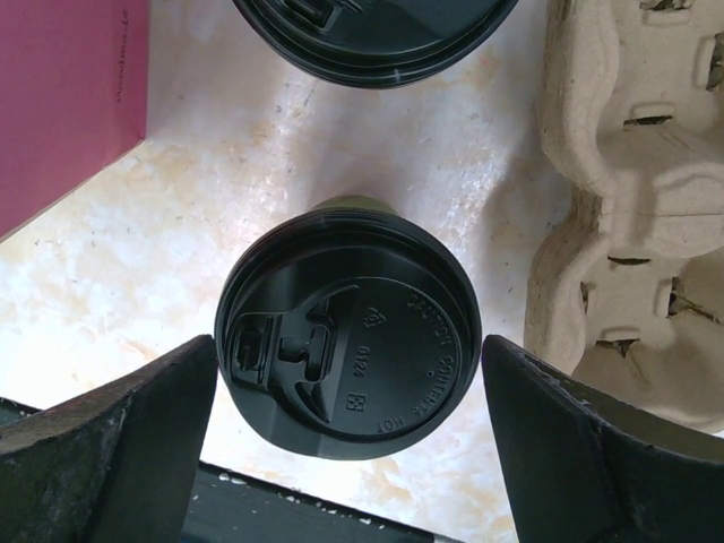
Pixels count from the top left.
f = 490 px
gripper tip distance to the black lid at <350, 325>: 10 mm
